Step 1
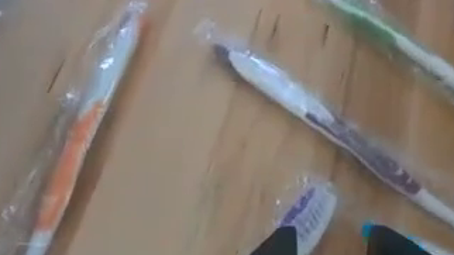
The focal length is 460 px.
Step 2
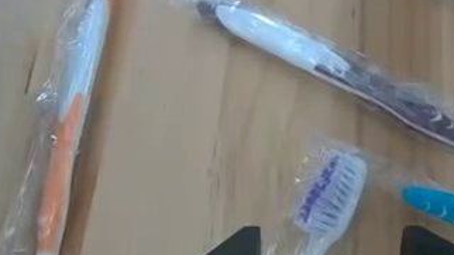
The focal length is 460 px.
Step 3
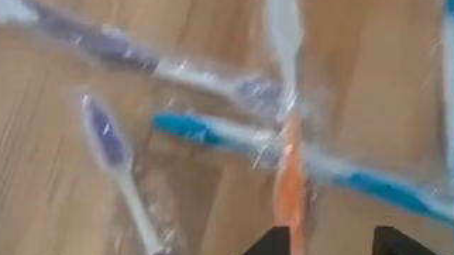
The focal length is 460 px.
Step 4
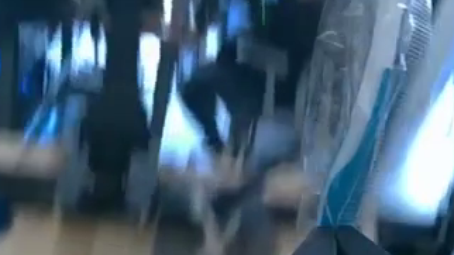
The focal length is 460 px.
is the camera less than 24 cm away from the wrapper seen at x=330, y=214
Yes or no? yes
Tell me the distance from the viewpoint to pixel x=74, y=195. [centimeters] 65.4 cm
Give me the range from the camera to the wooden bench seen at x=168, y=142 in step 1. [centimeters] 21.1 cm
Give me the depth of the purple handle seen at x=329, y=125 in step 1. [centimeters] 20.9 cm
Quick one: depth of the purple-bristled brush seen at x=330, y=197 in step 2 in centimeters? 14.9 cm
